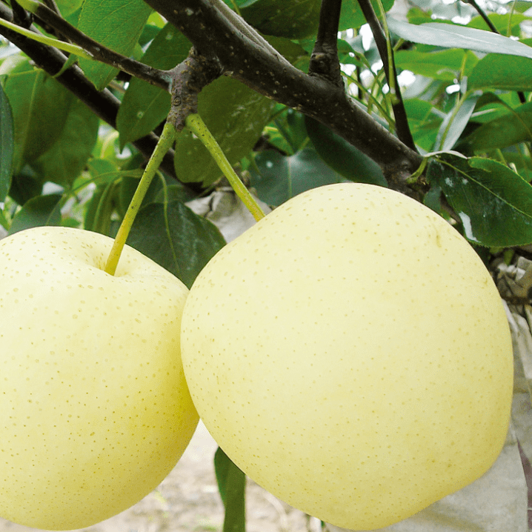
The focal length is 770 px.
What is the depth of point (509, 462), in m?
0.23
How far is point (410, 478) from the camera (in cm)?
17.6
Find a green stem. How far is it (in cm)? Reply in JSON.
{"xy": [140, 196], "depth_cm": 19.0}
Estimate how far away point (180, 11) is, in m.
0.17
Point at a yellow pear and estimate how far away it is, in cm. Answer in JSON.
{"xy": [351, 356], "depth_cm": 16.8}
